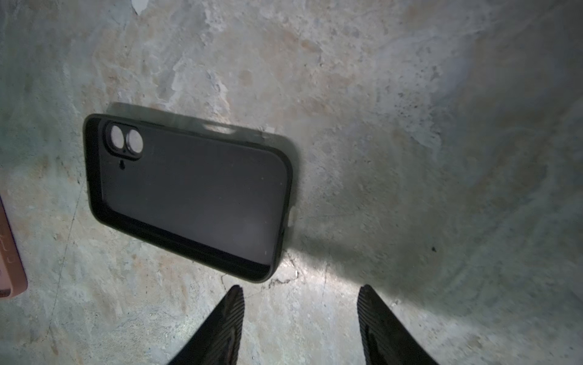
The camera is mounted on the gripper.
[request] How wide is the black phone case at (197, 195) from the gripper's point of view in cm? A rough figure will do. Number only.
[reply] 8
